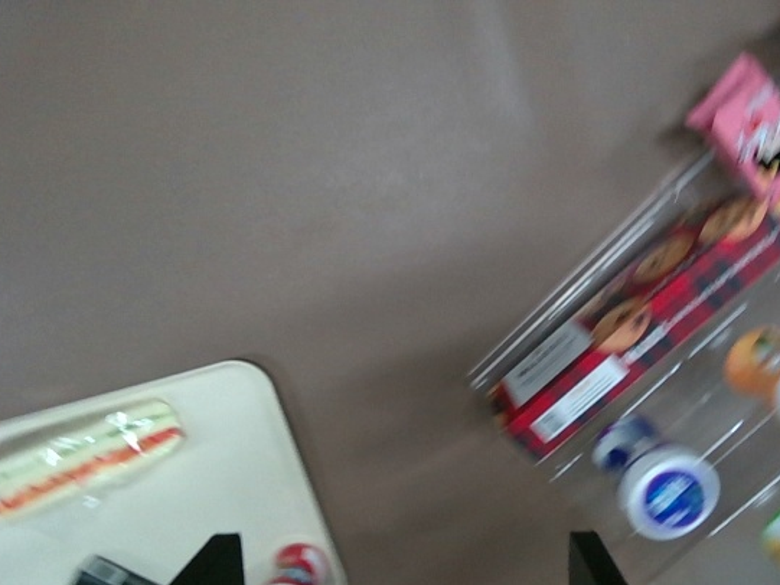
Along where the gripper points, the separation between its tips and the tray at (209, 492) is 350 millimetres.
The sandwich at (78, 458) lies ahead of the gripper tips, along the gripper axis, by 279 millimetres.
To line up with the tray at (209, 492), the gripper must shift left.
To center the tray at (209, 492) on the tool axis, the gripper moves 214 millimetres left and 129 millimetres down.
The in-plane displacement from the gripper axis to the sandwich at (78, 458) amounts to 288 millimetres left and 74 millimetres down.
